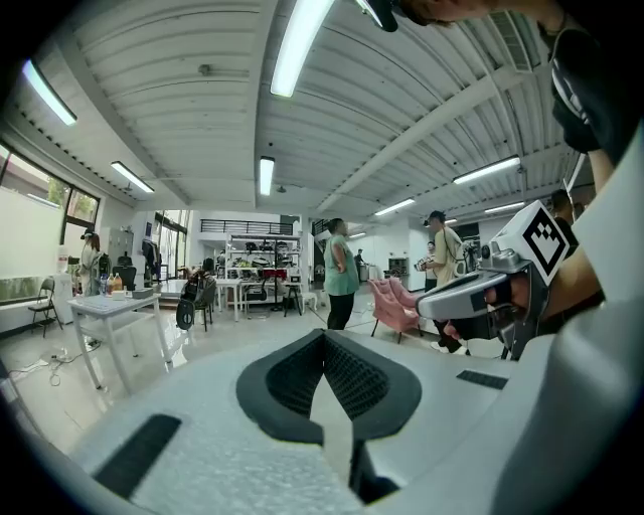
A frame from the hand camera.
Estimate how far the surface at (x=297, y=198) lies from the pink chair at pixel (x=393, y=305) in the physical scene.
11.5 feet

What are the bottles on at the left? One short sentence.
The bottles are on a white table.

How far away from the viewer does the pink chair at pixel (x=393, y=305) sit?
5.9 feet

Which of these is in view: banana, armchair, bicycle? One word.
Armchair

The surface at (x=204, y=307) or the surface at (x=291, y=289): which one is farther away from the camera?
the surface at (x=291, y=289)

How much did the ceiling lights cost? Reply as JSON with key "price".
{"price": "can't tell from the photo"}

